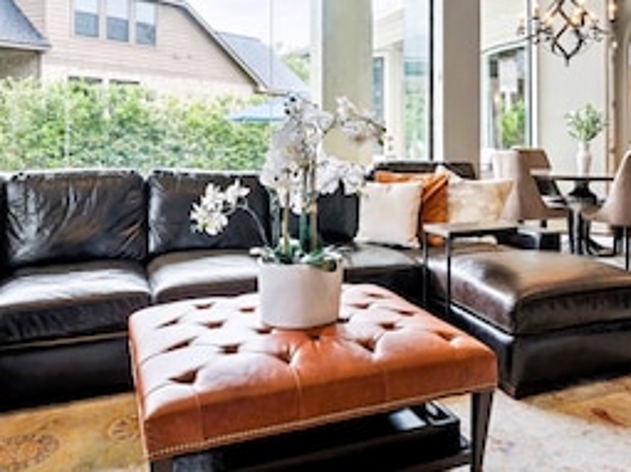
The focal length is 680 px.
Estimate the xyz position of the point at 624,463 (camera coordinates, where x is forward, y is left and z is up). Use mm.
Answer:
(2179, -1019, -737)

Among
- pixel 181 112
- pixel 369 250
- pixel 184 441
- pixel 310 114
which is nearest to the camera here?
pixel 184 441

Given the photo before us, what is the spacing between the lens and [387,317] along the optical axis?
2.30 meters

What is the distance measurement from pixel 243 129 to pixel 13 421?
242 cm

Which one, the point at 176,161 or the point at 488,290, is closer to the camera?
the point at 488,290

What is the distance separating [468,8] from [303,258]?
316 cm

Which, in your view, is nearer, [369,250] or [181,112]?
[369,250]

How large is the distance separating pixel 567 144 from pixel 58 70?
5.45m

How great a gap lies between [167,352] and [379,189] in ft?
6.35

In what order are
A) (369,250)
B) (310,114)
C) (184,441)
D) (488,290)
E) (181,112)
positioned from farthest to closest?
1. (181,112)
2. (369,250)
3. (488,290)
4. (310,114)
5. (184,441)

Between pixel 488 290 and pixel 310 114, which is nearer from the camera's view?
pixel 310 114

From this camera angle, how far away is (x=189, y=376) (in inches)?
74.9

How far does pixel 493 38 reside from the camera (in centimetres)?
957

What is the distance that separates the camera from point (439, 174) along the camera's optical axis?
12.6ft

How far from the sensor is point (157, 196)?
12.2 ft

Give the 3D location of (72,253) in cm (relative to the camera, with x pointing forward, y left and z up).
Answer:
(357, 114, -6)

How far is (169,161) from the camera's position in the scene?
15.2ft

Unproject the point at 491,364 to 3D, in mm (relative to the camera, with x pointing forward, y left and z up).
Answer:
(2001, -530, -373)

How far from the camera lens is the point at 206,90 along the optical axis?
467 cm

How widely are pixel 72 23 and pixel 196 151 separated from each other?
1085 mm

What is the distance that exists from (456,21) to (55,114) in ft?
8.82

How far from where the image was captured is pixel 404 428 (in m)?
2.12

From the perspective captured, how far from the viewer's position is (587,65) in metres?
7.15
